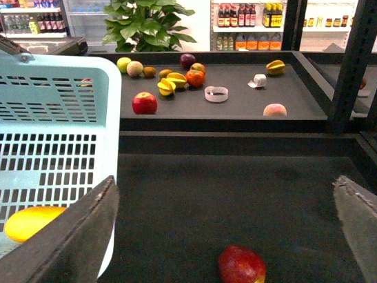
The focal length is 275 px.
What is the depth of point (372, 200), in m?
0.08
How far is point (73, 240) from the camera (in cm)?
7.0
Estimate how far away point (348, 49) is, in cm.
71.9
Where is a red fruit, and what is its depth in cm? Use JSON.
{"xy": [242, 266], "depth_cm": 47.1}
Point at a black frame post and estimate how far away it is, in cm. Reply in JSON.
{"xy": [362, 42], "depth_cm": 69.4}
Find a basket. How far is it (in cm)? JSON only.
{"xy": [46, 125], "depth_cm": 51.9}
